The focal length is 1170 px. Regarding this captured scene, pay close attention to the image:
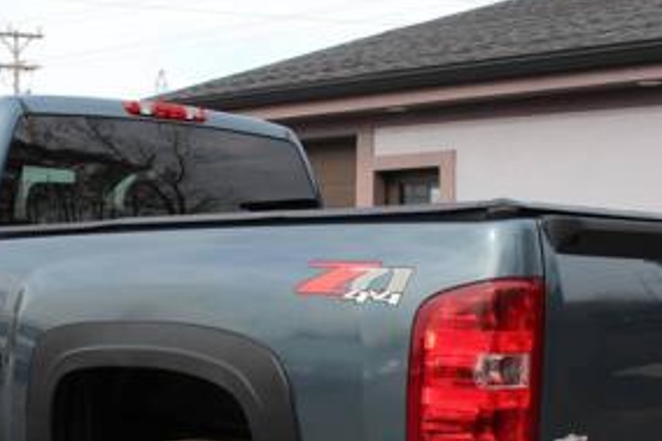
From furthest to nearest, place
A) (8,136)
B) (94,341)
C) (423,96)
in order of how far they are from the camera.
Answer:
1. (423,96)
2. (8,136)
3. (94,341)

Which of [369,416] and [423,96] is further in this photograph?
[423,96]

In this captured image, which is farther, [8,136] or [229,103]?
[229,103]

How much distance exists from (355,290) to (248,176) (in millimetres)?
2265

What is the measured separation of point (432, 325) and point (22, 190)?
85.6 inches

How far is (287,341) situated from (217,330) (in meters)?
0.25

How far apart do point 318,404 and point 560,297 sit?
0.66m

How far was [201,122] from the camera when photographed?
5.09m

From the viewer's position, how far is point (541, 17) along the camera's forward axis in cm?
1362

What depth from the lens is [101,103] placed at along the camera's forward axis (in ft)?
15.9

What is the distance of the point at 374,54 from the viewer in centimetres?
1363

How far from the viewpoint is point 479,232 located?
2.88 meters

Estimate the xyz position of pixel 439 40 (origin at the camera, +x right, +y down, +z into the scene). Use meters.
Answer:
(1.19, -1.99, 13.59)

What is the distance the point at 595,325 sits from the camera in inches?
118

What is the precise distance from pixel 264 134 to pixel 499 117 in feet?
21.7

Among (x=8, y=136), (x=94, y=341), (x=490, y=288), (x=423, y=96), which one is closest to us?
(x=490, y=288)

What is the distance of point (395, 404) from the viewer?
288 cm

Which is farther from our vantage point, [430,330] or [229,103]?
[229,103]

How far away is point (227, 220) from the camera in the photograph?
11.1 ft

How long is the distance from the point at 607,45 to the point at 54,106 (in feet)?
22.8

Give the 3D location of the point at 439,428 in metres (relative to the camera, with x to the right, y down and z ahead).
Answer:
(0.26, 0.50, 2.83)

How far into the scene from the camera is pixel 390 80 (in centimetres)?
1207

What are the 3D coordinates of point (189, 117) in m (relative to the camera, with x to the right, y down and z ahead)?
(-0.60, -0.44, 5.02)
